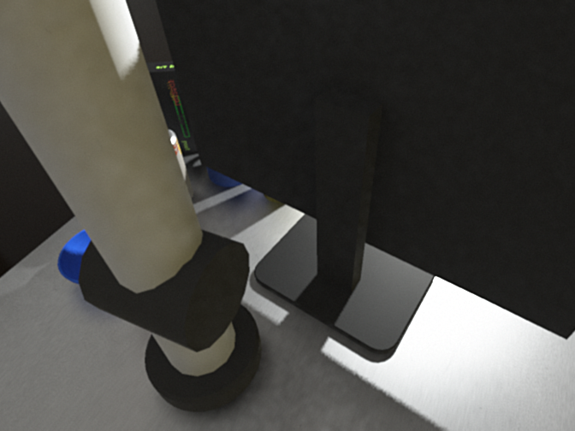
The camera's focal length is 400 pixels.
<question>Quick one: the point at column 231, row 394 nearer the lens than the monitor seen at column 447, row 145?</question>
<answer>No.</answer>
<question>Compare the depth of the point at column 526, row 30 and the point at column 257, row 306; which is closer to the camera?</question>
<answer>The point at column 526, row 30.</answer>
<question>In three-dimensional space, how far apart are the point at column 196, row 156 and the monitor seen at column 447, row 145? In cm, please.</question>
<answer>54cm.</answer>
